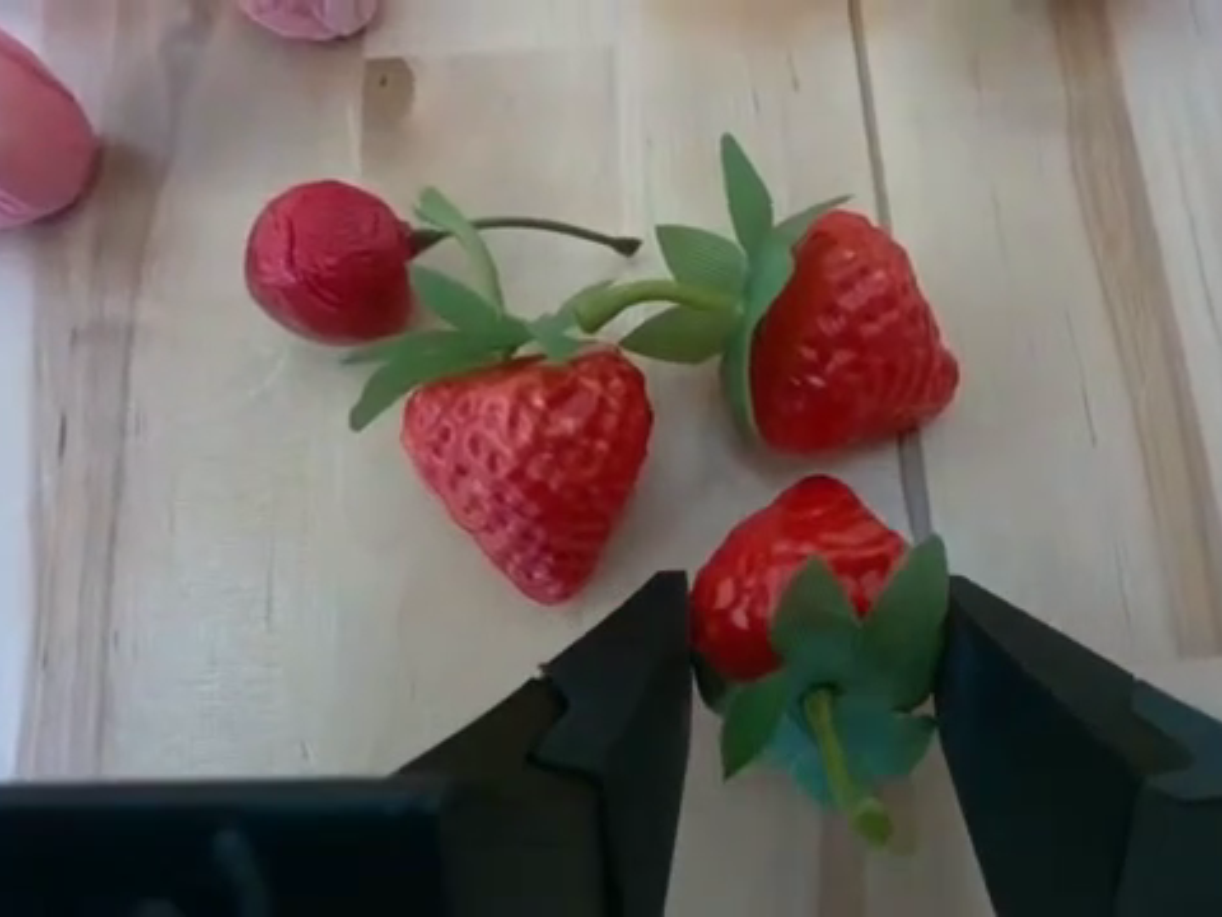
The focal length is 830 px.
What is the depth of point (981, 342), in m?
0.130
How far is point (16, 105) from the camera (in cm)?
12.1
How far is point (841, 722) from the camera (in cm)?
9.9
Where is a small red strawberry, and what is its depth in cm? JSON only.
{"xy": [818, 602], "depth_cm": 9.4}
